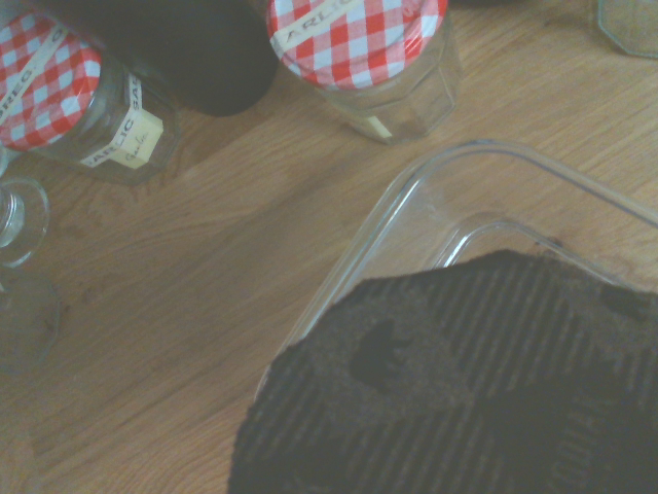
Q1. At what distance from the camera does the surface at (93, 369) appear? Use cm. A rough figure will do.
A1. I'd say 39 cm.

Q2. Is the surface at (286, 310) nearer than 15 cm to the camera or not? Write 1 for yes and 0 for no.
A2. 0

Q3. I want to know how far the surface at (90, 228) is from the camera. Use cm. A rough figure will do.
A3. I'd estimate 41 cm.

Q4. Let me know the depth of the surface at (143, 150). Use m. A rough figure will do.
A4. I'd say 0.38 m.

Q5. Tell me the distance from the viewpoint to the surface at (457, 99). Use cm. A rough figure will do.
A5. That's 34 cm.

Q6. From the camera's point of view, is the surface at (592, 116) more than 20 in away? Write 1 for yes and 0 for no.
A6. 0

